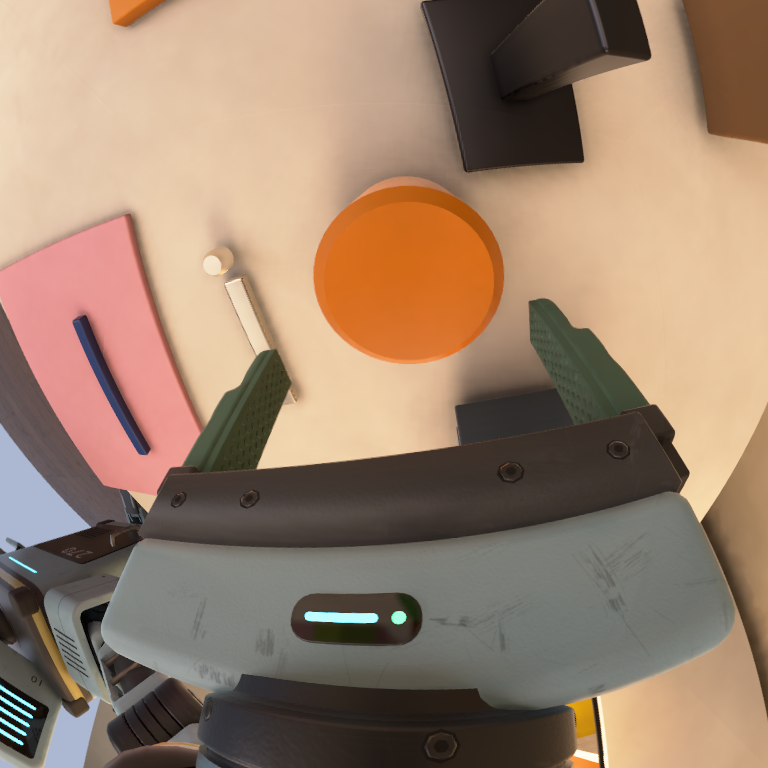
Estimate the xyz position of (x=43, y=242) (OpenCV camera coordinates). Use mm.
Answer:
(-282, -117, 184)

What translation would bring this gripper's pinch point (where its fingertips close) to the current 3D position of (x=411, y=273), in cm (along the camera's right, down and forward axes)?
(0.2, -2.0, -3.3)

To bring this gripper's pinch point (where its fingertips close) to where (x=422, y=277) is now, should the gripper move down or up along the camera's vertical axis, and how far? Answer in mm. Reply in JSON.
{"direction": "up", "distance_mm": 19}

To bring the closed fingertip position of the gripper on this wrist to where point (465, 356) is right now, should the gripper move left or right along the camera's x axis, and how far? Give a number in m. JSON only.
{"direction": "right", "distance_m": 0.047}

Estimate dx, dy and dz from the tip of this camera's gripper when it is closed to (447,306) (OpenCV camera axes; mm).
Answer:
(15, -10, -27)

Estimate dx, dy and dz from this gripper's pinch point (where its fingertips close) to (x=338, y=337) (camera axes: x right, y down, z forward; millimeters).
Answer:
(-37, -13, 79)

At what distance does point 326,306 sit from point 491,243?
63mm

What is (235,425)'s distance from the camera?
0.115 metres

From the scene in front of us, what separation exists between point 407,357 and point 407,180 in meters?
0.074

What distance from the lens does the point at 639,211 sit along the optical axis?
0.164m

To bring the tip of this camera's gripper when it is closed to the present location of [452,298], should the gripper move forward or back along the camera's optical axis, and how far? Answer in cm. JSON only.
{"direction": "back", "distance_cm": 2.9}

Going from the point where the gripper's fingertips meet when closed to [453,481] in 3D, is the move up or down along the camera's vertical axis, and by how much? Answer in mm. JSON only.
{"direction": "down", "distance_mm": 34}

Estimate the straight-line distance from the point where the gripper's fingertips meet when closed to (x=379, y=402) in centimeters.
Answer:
11.4

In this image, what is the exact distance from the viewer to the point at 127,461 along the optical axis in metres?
0.320

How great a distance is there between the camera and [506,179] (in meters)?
0.166

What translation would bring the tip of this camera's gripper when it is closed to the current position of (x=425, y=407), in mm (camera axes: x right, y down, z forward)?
(23, 35, 110)

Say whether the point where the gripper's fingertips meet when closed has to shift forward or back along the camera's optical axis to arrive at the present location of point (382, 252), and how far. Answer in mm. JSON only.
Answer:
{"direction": "back", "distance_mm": 37}

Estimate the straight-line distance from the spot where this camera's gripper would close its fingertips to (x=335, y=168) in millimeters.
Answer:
106

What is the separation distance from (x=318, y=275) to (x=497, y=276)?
0.064 metres

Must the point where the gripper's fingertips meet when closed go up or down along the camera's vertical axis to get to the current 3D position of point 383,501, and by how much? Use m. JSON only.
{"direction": "down", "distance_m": 0.038}
